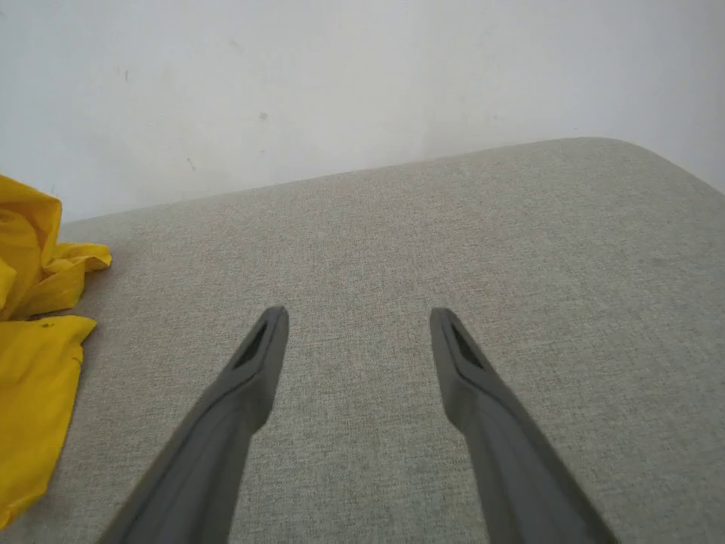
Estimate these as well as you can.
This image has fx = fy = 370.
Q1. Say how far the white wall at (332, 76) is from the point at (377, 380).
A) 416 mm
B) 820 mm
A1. A)

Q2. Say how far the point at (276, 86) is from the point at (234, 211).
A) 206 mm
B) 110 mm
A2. A)

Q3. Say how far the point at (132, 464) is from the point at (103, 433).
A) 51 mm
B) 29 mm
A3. B)

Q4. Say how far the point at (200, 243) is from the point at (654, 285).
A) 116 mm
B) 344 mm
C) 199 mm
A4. B)

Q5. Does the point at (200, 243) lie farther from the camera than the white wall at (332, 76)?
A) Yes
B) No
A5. B)

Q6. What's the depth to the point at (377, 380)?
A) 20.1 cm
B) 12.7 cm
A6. A)

